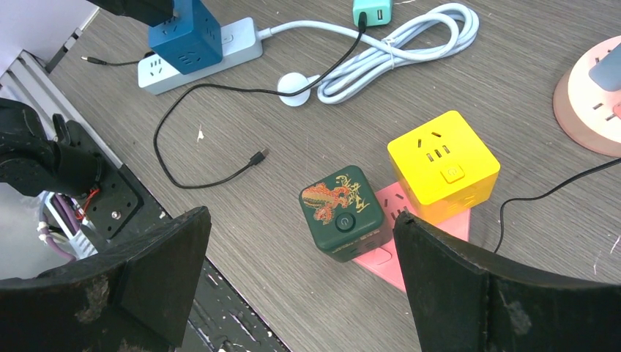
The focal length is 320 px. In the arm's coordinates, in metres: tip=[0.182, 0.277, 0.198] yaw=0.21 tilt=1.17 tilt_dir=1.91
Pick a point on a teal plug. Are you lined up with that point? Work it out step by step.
Teal plug: pixel (380, 17)
Spot straight below the gripper: (338, 236)
Gap right in the image ≈ 0.042 m
Gap up in the image ≈ 0.240 m
Image right, in the arm's axes = (cos(yaw), sin(yaw)) = (cos(0.21), sin(0.21)) = (0.978, 0.208)
Image up, in the arm's axes = (-sin(yaw), cos(yaw)) = (-0.208, 0.978)
Move = gap right × image right + gap up × image up = 0.042 × (0.978, 0.208) + 0.240 × (-0.208, 0.978) = (-0.009, 0.243) m
New position = tip + move = (0.182, 0.277) + (-0.009, 0.243) = (0.173, 0.520) m
Length of the move = √((-0.009)² + 0.243²) = 0.243 m
Lined up (within 0.02 m)? 0.243 ≥ 0.02, so no
